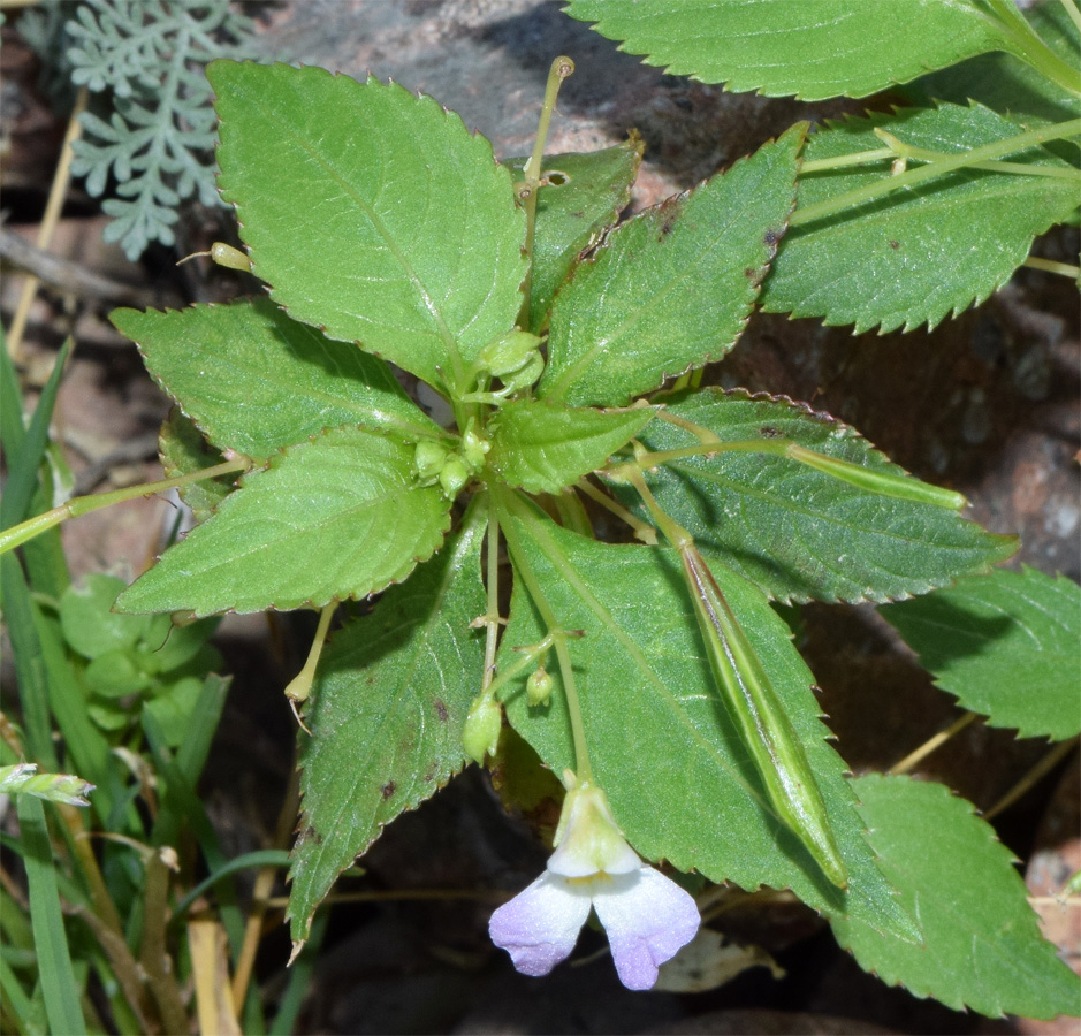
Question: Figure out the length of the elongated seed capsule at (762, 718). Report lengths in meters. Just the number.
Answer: 0.024

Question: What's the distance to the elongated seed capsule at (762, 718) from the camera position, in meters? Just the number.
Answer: 0.103

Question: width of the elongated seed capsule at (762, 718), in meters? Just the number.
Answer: 0.003

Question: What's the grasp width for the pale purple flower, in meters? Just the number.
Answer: 0.012

